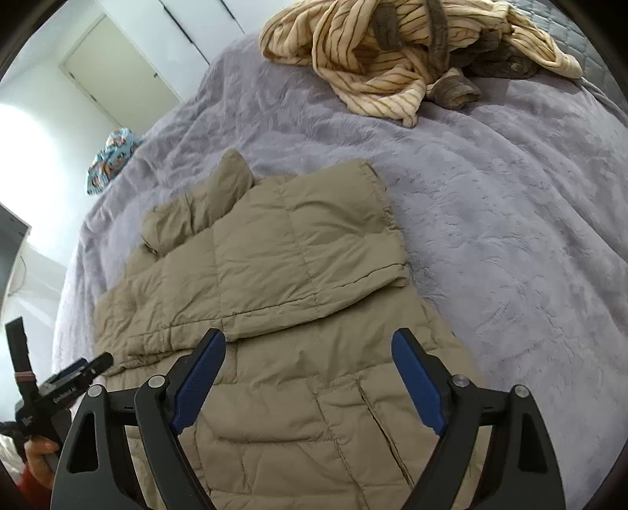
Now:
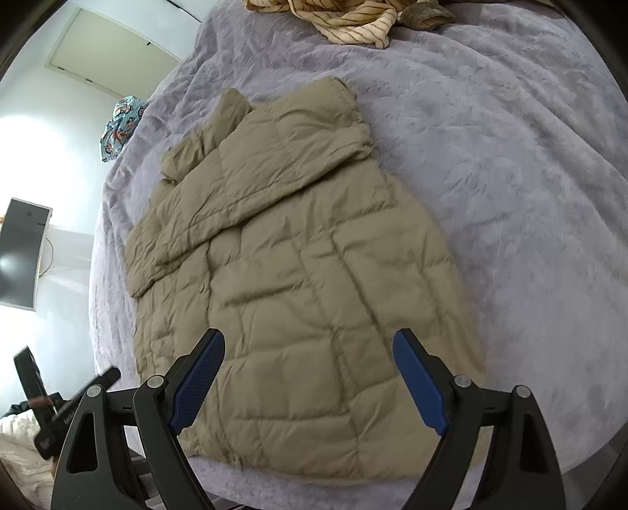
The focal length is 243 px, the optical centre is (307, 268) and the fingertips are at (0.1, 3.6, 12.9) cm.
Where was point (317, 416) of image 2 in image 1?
out of view
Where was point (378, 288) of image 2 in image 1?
[414, 445]
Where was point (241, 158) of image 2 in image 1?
[243, 255]
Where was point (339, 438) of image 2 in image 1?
out of view
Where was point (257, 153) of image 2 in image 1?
[264, 255]
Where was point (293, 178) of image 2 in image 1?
[313, 303]
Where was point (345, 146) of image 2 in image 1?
[384, 268]
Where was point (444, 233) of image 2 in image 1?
[478, 371]
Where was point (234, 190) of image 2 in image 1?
[232, 298]
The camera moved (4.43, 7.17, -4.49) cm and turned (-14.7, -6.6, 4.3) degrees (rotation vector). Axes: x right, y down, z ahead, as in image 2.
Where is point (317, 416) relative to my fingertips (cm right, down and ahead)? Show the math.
In image 1: out of view, so can't triangulate
Depth by eye: about 18.4 cm
Right of the camera: about 0.9 cm
Down from the camera: about 12.9 cm
From the fingertips = (right, down, depth) - fingertips = (0.9, 12.9, 18.4) - (0.1, 3.6, 12.9) = (0.8, 9.3, 5.5) cm
Between the fingers? no
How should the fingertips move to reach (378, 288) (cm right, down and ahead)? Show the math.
In image 1: (414, 445)
Lens distortion: too large to triangulate
Depth by eye: about 19.5 cm
Right of the camera: about 5.9 cm
Down from the camera: about 1.6 cm
From the fingertips = (right, down, depth) - fingertips = (5.9, 1.6, 19.5) - (0.1, 3.6, 12.9) = (5.8, -2.0, 6.6) cm
Between the fingers? no
